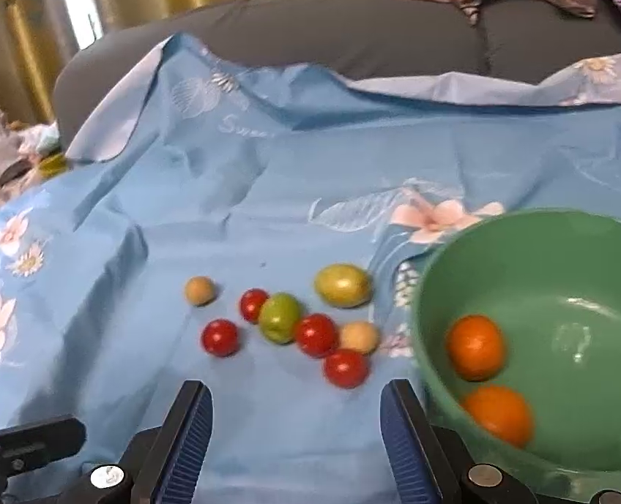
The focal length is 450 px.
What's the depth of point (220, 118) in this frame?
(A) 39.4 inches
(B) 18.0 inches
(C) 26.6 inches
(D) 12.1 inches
C
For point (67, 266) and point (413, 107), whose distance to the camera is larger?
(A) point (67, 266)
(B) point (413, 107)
B
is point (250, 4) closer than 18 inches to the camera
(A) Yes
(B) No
B
